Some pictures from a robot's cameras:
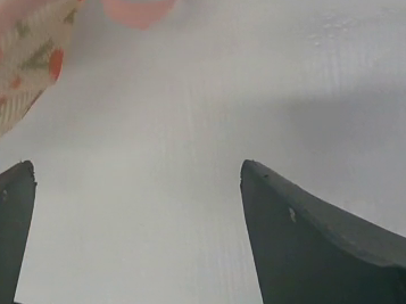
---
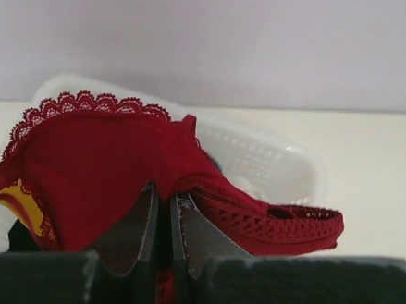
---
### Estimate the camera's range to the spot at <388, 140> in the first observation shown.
277 millimeters or so.

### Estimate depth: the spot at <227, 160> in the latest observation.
Depth: 455 millimeters.

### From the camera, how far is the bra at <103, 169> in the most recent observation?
It's about 144 millimeters away.

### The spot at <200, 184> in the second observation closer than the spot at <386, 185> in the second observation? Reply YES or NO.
YES

